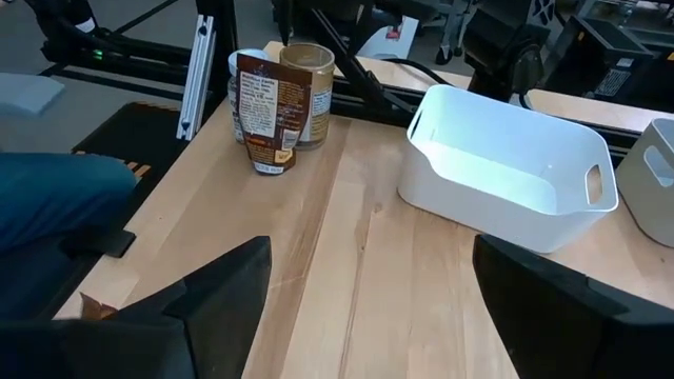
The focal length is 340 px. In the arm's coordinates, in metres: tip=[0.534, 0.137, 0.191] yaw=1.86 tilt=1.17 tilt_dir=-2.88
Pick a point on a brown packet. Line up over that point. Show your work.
Brown packet: at (272, 84)
Where the gripper would land: below the image
Error right in the image ≈ -0.074 m
Error up in the image ≈ 0.247 m
Image right, in the arm's axes = (cos(yaw), sin(yaw)) = (cos(1.86), sin(1.86)) = (-0.285, 0.958)
Image up, in the arm's axes = (-sin(yaw), cos(yaw)) = (-0.958, -0.285)
Move = error right · image right + error up · image up = -0.074 · (-0.285, 0.958) + 0.247 · (-0.958, -0.285) = (-0.216, -0.141) m
Goal = tip + move = (0.534, 0.137) + (-0.216, -0.141) = (0.318, -0.004) m
Length of the move = √((-0.216)² + (-0.141)²) = 0.258 m
Lined up to begin with (within 0.02 m)? 0.258 ≥ 0.02, so no
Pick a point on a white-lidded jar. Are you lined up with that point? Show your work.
White-lidded jar: at (256, 53)
Where the gripper would land: below the image
Error right in the image ≈ -0.094 m
Error up in the image ≈ 0.286 m
Image right, in the arm's axes = (cos(yaw), sin(yaw)) = (cos(1.86), sin(1.86)) = (-0.285, 0.958)
Image up, in the arm's axes = (-sin(yaw), cos(yaw)) = (-0.958, -0.285)
Move = error right · image right + error up · image up = -0.094 · (-0.285, 0.958) + 0.286 · (-0.958, -0.285) = (-0.247, -0.172) m
Goal = tip + move = (0.534, 0.137) + (-0.247, -0.172) = (0.287, -0.035) m
Length of the move = √((-0.247)² + (-0.172)²) = 0.301 m
Lined up (within 0.02 m)? 0.301 ≥ 0.02, so no
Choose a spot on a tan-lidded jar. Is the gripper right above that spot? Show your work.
Tan-lidded jar: at (308, 57)
Where the gripper would land: below the image
Error right in the image ≈ -0.041 m
Error up in the image ≈ 0.302 m
Image right, in the arm's axes = (cos(yaw), sin(yaw)) = (cos(1.86), sin(1.86)) = (-0.285, 0.958)
Image up, in the arm's axes = (-sin(yaw), cos(yaw)) = (-0.958, -0.285)
Move = error right · image right + error up · image up = -0.041 · (-0.285, 0.958) + 0.302 · (-0.958, -0.285) = (-0.278, -0.125) m
Goal = tip + move = (0.534, 0.137) + (-0.278, -0.125) = (0.256, 0.012) m
Length of the move = √((-0.278)² + (-0.125)²) = 0.305 m
Lined up (within 0.02 m)? 0.305 ≥ 0.02, so no
